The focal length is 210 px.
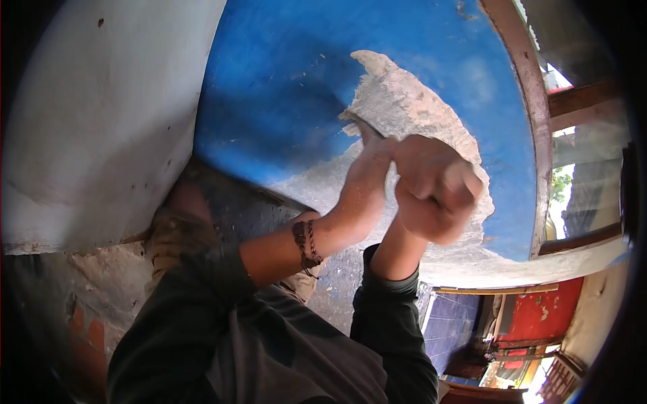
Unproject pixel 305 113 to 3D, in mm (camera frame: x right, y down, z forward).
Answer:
(-21, -133, 321)

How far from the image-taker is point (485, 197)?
333 mm

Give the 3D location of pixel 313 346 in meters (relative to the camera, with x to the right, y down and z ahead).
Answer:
(-0.007, 0.183, 0.202)

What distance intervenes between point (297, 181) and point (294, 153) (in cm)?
12.7

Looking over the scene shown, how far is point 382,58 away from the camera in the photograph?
19.8cm

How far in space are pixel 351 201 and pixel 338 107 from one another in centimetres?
16.3

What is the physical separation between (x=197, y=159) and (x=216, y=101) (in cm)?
37.7

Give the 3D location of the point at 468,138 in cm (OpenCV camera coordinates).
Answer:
(22.3, -8.5, 24.3)

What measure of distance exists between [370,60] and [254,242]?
0.837 feet

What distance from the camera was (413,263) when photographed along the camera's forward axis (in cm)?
24.5

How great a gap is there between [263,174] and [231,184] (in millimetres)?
210

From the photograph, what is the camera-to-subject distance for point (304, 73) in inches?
9.88

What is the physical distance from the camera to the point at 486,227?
42.1cm

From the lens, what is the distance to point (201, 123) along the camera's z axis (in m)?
0.42

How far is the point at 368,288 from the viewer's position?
306mm

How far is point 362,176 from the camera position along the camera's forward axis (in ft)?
0.65

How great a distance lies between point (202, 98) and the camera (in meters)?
0.34
